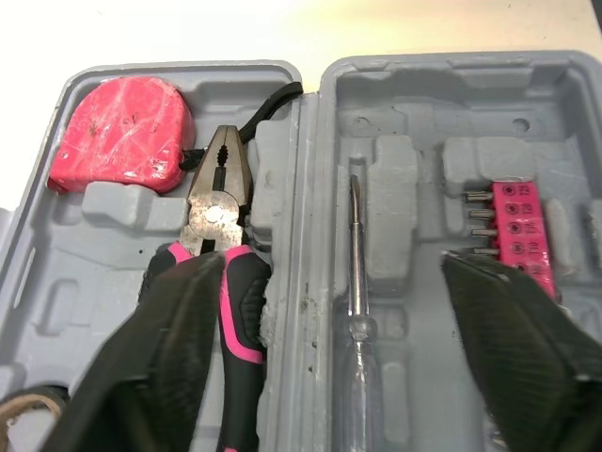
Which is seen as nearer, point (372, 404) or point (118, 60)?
point (372, 404)

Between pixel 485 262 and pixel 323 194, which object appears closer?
pixel 485 262

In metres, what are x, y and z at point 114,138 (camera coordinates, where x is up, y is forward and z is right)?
(0.039, 0.164, -0.084)

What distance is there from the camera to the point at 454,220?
0.145 m

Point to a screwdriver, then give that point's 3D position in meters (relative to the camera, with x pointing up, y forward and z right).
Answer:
(353, 282), at (-0.020, 0.137, 0.018)

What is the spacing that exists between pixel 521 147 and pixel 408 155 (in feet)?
0.142

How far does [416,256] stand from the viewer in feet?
0.483

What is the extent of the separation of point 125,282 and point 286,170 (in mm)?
77

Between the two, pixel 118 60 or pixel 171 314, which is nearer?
pixel 171 314

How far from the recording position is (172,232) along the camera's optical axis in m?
0.155

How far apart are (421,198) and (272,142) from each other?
66mm

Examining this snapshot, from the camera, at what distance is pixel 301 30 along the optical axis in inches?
8.12

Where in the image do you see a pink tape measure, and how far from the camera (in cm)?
(121, 131), 16.5 cm

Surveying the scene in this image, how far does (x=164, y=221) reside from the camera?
155 mm

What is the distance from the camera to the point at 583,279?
0.132 metres

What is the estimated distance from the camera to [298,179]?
14.9 cm

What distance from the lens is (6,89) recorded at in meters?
0.215

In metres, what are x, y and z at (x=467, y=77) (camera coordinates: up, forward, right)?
(0.065, 0.161, 0.071)

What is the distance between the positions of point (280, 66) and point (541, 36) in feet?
0.443
